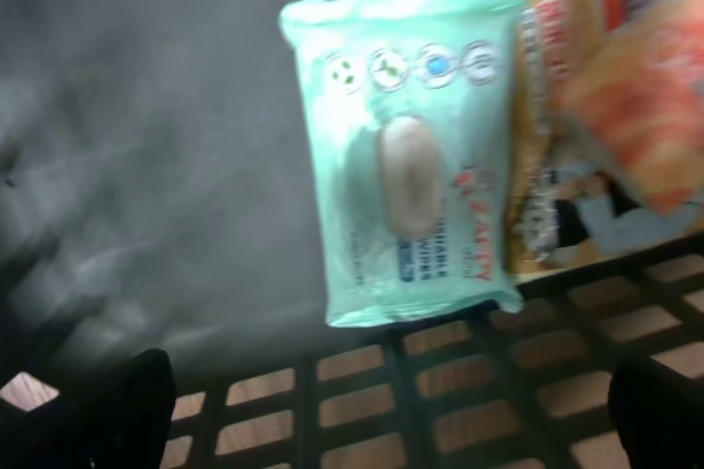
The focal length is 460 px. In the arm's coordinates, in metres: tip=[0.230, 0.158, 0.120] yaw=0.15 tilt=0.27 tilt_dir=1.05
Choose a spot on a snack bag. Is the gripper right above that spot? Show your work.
Snack bag: pixel (679, 101)
Going straight down, the gripper lands at: (350, 255)
Error right in the picture ≈ 0.098 m
Error up in the picture ≈ 0.057 m
Picture right, in the arm's axes = (cos(yaw), sin(yaw)) = (cos(0.15), sin(0.15)) = (0.989, 0.149)
Picture up, in the arm's axes = (-sin(yaw), cos(yaw)) = (-0.149, 0.989)
Move = error right × picture right + error up × picture up = 0.098 × (0.989, 0.149) + 0.057 × (-0.149, 0.989) = (0.088, 0.071) m
Goal = tip + move = (0.230, 0.158) + (0.088, 0.071) = (0.318, 0.229) m
Distance to move = √(0.088² + 0.071²) = 0.113 m
Lined up (within 0.02 m)? 0.113 ≥ 0.02, so no
